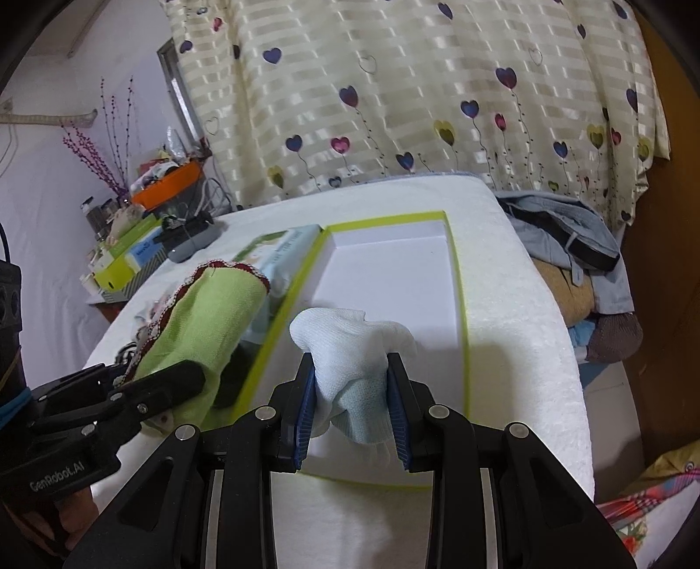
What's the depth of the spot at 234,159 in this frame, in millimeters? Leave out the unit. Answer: 629
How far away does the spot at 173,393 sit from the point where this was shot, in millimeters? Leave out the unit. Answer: 102
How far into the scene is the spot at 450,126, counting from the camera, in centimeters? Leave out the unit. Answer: 54.9
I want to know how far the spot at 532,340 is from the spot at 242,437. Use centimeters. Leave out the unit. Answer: 20.7
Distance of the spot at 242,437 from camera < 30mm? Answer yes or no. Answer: No
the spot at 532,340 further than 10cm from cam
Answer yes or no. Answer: Yes
